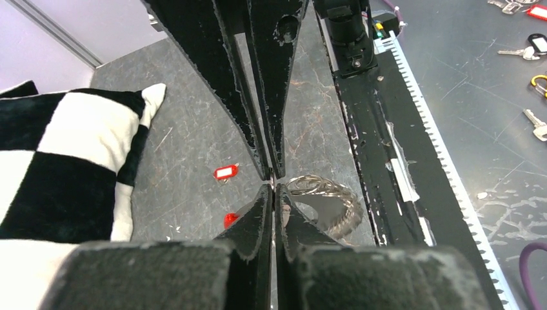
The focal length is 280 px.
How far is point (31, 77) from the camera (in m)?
0.721
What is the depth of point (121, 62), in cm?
84.4
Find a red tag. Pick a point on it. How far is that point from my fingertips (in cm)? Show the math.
Where the fingertips would meet: pixel (274, 191), depth ≈ 14.9 cm
Red tag: pixel (224, 172), depth ≈ 52.0 cm
Ahead = object depth − fingertip depth = 52.0 − 14.9 = 37.1 cm
Right of the fingertips ≈ -9.7 cm
Down from the fingertips ≈ 1.3 cm
Straight-line distance = √(ahead² + right² + down²) = √(37.1² + (-9.7)² + 1.3²) = 38.4 cm
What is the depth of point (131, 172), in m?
0.589
